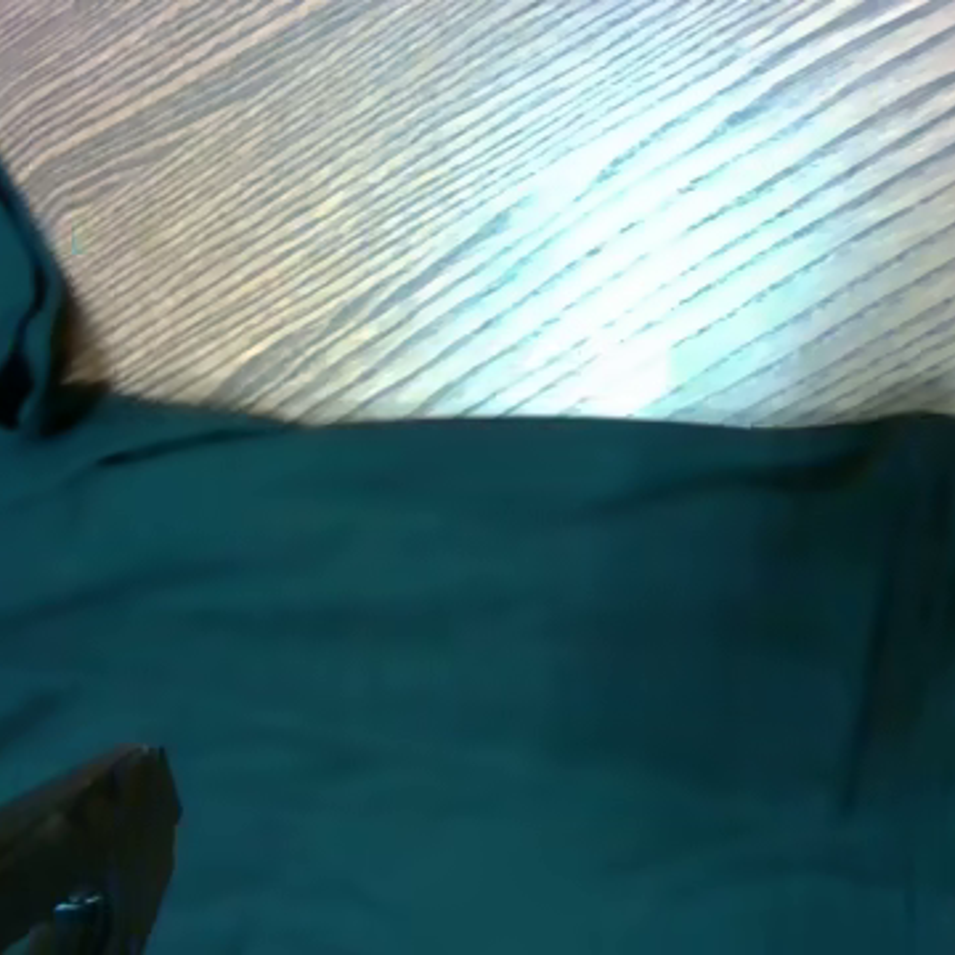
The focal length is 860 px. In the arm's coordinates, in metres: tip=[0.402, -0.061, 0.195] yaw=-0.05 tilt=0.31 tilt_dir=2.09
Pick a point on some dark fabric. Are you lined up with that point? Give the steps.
Dark fabric: at (547, 667)
Where the gripper would land: (679, 482)
Offset right in the image ≈ -0.046 m
Offset up in the image ≈ -0.069 m
Image right, in the arm's axes = (cos(yaw), sin(yaw)) = (cos(-0.05), sin(-0.05)) = (0.999, -0.050)
Image up, in the arm's axes = (-sin(yaw), cos(yaw)) = (0.050, 0.999)
Move = offset right · image right + offset up · image up = -0.046 · (0.999, -0.050) + (-0.069) · (0.050, 0.999) = (-0.049, -0.067) m
New position = tip + move = (0.402, -0.061) + (-0.049, -0.067) = (0.353, -0.128) m
Length of the move = √((-0.049)² + (-0.067)²) = 0.083 m
Lined up (within 0.02 m)? 0.083 ≥ 0.02, so no
